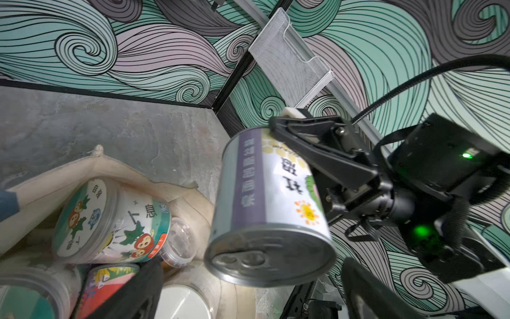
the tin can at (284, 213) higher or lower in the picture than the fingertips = Higher.
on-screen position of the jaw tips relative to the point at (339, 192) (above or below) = Below.
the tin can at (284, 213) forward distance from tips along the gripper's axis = 0.8 centimeters.
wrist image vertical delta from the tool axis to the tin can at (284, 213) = 2.6 centimeters up.
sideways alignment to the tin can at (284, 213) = 1.6 centimeters right.
